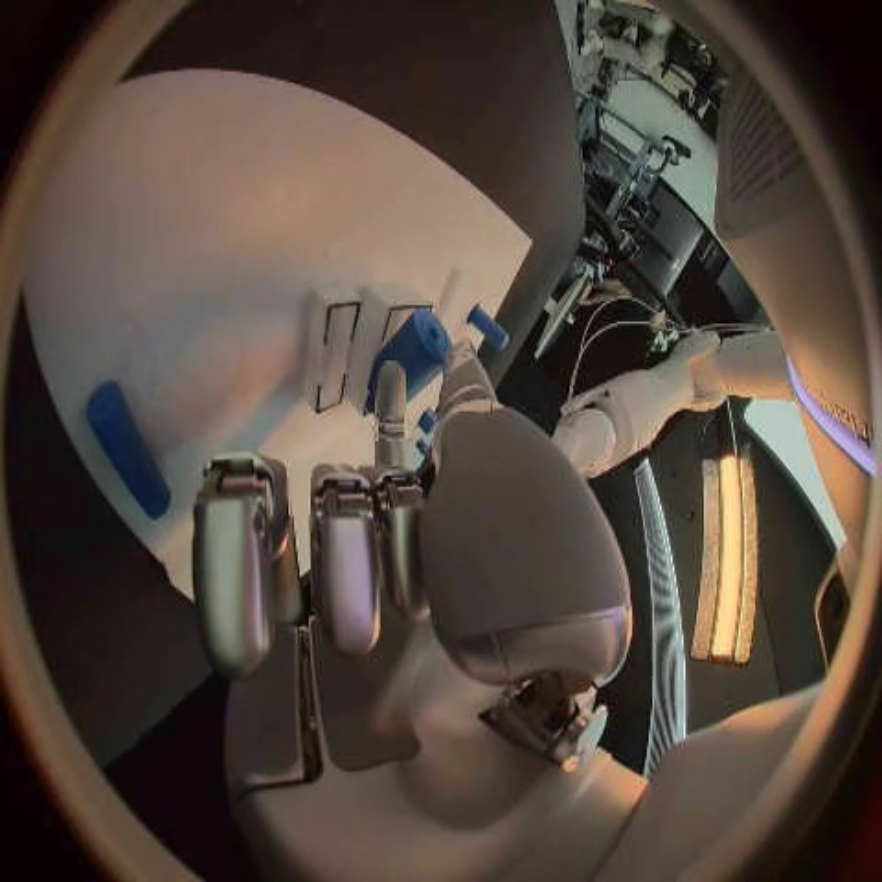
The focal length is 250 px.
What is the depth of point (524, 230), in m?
0.226
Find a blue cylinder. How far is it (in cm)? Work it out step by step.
Position in the image: (421, 348)
Opposite edges: (383, 347), (425, 383)
Span in pixels = sqrt((425 - 383)^2 + (383 - 347)^2) = 55 px
True span ≈ 2.8 cm
Depth = focal length * true span / span in pixels = 250 * 2.8 / 55 = 12.7 cm
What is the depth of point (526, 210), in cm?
20.0
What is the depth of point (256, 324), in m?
0.082
